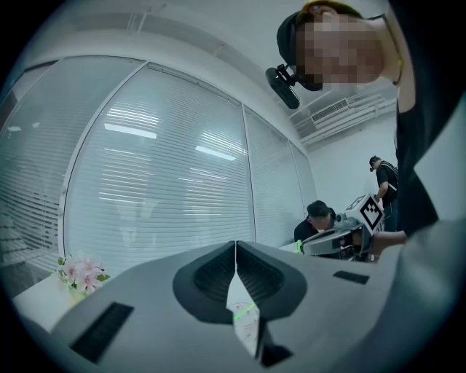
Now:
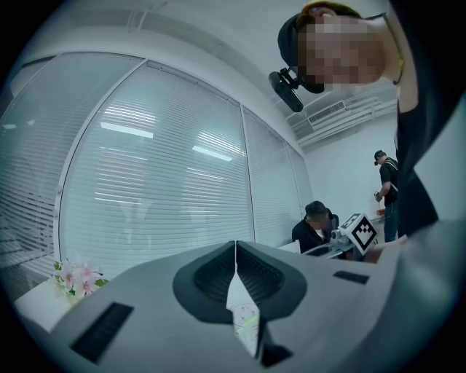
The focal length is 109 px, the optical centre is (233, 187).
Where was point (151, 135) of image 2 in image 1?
[154, 136]
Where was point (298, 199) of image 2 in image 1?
[301, 199]
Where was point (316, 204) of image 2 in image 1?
[318, 204]
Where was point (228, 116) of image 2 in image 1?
[230, 116]
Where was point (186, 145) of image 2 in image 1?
[188, 145]
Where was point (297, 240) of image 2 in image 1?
[299, 240]
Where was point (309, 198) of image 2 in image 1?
[312, 197]
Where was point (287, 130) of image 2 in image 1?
[290, 128]
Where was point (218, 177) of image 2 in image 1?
[221, 177]
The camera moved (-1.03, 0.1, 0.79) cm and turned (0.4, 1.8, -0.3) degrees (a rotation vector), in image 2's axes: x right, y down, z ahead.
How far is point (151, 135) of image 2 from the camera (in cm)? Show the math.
Same point in image 1: (154, 136)
Lens distortion: too large to triangulate
Estimated depth ≈ 47.4 cm
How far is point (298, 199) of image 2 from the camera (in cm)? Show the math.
Same point in image 1: (301, 199)
Lens distortion: too large to triangulate
Estimated depth ≈ 150.1 cm
